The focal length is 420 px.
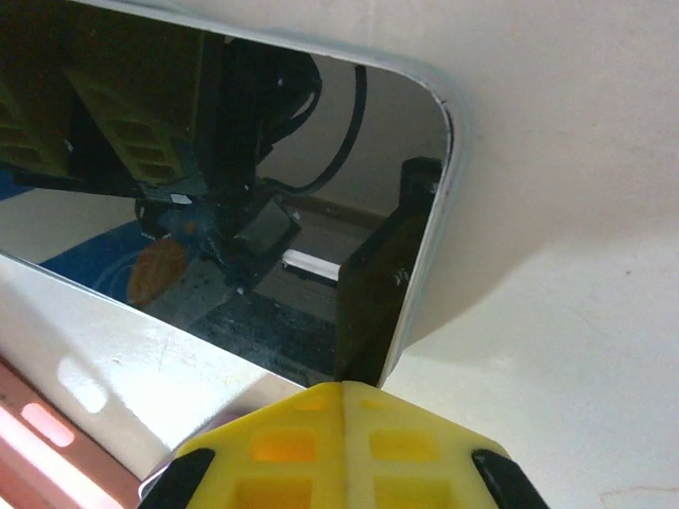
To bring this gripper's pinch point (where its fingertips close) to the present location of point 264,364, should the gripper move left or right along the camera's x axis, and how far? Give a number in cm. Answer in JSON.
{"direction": "left", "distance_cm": 2.1}

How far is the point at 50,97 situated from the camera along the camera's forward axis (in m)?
0.095

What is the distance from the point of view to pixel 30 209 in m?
0.120

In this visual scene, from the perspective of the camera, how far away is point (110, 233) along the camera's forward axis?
4.48 inches

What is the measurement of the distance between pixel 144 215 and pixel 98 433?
10.6 centimetres

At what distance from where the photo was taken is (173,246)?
0.356 feet

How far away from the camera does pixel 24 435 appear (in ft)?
0.523

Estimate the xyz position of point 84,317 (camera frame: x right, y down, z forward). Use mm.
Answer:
(-84, 21, 137)

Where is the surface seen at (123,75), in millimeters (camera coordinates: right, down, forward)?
(-47, -39, 90)

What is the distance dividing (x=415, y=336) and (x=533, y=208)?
0.039 metres

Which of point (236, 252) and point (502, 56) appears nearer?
point (502, 56)

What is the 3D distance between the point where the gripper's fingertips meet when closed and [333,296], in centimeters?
2.4

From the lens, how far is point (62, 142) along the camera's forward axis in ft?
0.336

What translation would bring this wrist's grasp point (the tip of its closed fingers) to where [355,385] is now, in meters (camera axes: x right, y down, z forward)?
(0.003, -0.006, -0.006)

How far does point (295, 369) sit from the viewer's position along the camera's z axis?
0.353 feet

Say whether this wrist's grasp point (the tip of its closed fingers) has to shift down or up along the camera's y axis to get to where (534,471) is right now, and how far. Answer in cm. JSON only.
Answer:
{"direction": "down", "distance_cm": 2.0}

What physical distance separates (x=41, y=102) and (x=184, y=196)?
38 mm

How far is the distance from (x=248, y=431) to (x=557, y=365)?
0.218 ft

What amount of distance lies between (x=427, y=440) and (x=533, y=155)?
54 mm

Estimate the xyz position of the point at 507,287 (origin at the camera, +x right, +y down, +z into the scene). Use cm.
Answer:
(3.6, 0.7, 8.8)

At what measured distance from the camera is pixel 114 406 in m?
0.151

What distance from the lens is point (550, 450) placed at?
3.90 inches

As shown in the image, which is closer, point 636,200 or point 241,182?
point 636,200

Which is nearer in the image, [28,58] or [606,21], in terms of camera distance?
[606,21]

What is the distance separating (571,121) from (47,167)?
0.123 m
